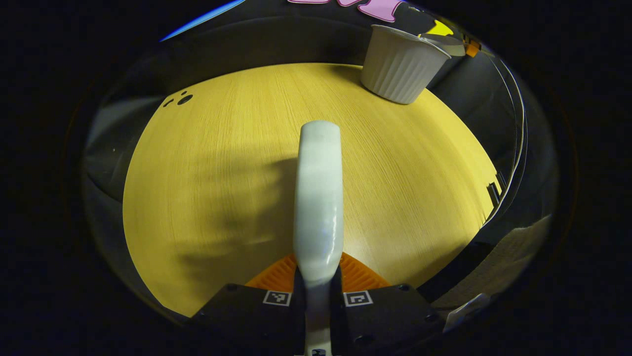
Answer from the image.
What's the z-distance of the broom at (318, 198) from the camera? 11.1 cm
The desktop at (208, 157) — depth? 20.8 cm
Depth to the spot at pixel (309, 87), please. 31.6 cm
